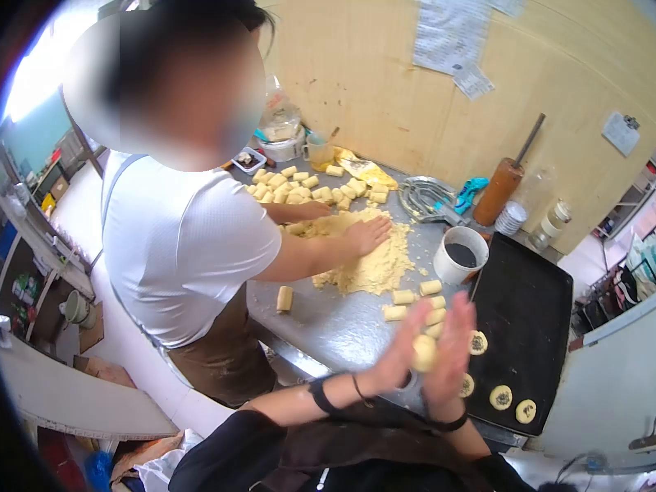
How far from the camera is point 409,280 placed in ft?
2.429

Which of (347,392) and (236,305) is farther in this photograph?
(236,305)

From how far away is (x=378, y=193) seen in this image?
90.0 cm

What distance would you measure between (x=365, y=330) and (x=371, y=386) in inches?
13.65

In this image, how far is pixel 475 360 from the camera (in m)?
0.532

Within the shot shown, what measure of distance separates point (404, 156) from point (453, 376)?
889 millimetres

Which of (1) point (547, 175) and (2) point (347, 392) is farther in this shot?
(1) point (547, 175)

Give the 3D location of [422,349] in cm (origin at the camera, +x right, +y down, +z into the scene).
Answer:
(12.4, 14.0, 30.4)

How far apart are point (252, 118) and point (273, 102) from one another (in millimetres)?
673

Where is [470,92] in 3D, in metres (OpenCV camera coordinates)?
(0.423, -0.484, 0.589)

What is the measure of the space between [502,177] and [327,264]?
64.3 cm

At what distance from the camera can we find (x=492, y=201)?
0.743m

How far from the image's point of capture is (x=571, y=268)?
1.448m

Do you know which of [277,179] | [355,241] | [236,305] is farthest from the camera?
[277,179]

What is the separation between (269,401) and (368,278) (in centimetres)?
45.3

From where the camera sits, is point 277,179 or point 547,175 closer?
point 547,175

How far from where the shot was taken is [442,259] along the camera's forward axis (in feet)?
2.291

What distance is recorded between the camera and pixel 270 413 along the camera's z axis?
332 mm

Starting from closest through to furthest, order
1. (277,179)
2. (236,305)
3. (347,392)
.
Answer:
(347,392) → (236,305) → (277,179)

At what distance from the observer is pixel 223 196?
9.62 inches

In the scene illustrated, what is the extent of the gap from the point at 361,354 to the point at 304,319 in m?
0.189

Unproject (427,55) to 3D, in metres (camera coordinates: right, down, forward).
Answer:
(0.281, -0.591, 0.568)

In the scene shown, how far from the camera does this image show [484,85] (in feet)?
1.775
